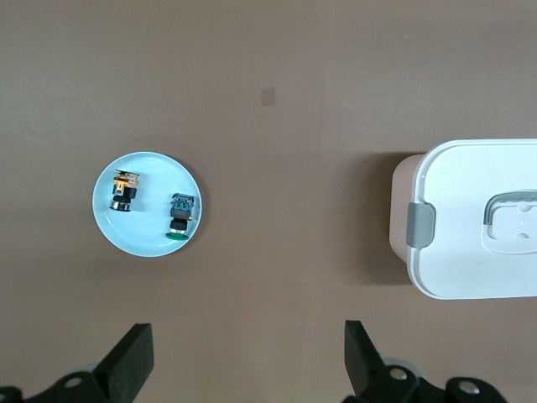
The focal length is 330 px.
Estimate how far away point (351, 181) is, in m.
0.600
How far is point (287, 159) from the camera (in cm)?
58.5
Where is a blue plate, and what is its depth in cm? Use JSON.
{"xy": [137, 231], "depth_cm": 58.2}
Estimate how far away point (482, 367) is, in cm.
68.7
